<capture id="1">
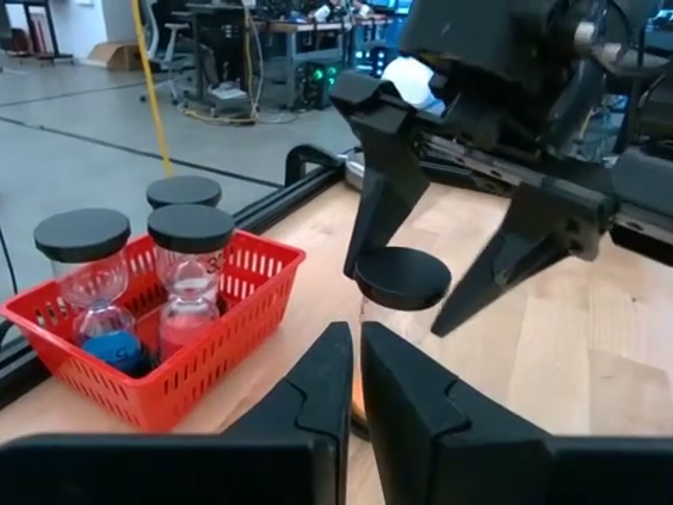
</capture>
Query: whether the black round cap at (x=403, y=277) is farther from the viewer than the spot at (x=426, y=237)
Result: no
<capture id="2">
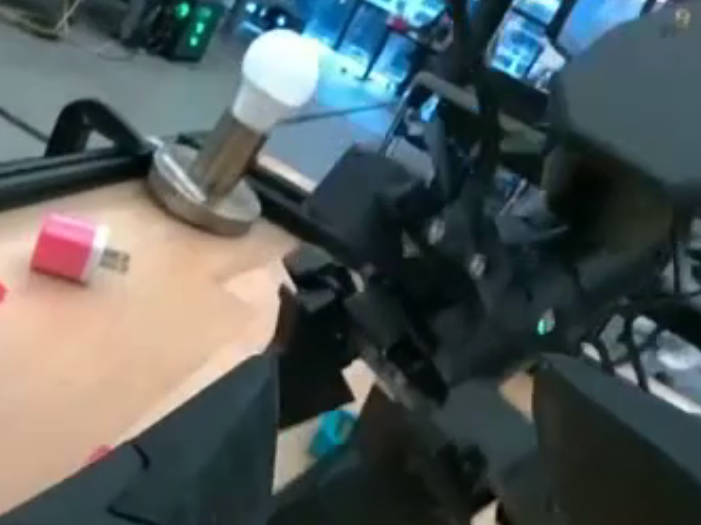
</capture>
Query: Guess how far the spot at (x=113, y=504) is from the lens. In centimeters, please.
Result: 6.0
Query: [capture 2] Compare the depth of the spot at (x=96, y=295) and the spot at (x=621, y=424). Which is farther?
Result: spot at (x=96, y=295)
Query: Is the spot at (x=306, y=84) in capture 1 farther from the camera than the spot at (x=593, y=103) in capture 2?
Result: yes
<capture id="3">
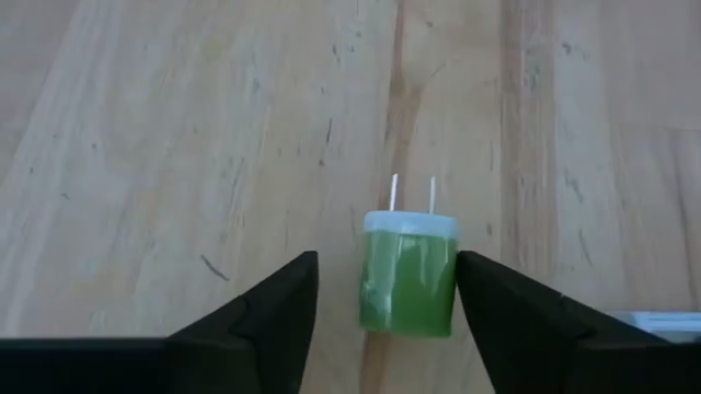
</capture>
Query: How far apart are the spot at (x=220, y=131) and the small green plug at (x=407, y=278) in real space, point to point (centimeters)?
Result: 9.2
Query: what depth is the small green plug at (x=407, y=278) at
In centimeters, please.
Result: 9.6
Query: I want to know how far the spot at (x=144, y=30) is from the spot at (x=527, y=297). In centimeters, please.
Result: 17.3
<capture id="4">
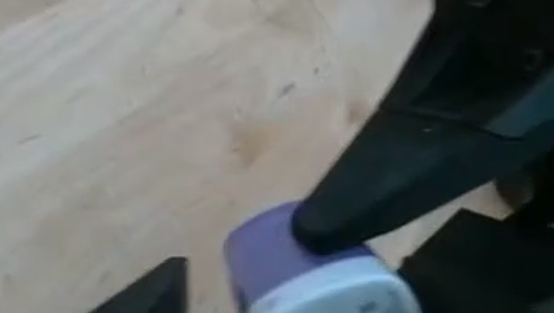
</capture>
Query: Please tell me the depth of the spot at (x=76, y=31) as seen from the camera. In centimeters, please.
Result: 18.6
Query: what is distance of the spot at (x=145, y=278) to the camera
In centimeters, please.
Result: 9.2
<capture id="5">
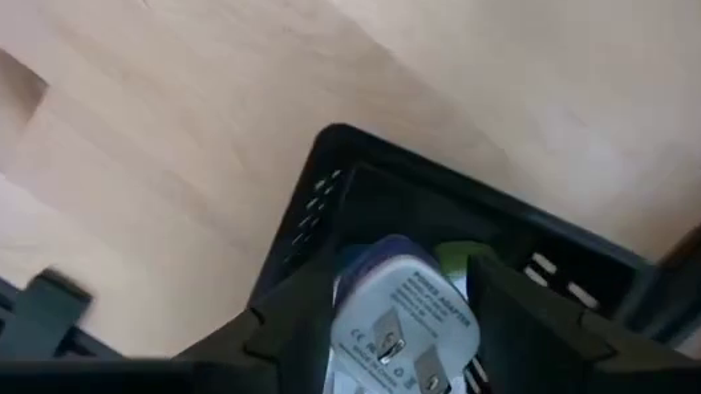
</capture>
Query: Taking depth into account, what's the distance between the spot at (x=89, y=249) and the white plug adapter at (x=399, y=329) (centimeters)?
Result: 16.6
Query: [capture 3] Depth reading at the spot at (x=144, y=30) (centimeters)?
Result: 14.9
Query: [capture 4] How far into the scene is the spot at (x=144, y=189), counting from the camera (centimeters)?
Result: 18.3
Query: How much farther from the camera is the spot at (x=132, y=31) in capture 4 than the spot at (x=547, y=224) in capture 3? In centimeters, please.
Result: 7.0
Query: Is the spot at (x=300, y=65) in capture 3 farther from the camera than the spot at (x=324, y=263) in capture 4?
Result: yes
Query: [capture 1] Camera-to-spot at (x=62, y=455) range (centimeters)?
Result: 3.4
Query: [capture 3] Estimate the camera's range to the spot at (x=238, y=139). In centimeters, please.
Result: 13.7
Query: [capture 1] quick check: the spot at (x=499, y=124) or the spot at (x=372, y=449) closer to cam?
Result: spot at (x=499, y=124)
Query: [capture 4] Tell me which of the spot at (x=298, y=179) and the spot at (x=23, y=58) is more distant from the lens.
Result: spot at (x=298, y=179)
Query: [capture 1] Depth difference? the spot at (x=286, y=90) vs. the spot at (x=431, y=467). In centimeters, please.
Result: 396.0
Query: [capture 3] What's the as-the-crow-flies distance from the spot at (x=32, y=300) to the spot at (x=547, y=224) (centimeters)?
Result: 18.3
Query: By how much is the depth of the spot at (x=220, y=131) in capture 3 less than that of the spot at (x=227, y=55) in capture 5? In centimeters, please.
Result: 4.0
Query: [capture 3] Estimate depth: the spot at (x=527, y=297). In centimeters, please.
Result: 7.3
